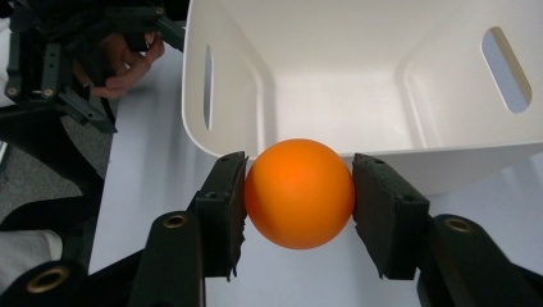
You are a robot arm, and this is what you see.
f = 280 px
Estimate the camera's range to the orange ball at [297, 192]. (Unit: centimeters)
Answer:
Approximately 7 cm
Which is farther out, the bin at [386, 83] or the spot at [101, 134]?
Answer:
The spot at [101, 134]
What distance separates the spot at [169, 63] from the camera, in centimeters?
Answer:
Approximately 38 cm
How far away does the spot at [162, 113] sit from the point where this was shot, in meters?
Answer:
Approximately 0.35 m
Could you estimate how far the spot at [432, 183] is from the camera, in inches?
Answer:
Approximately 9 in
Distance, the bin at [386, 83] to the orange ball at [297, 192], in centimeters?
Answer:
Approximately 33 cm
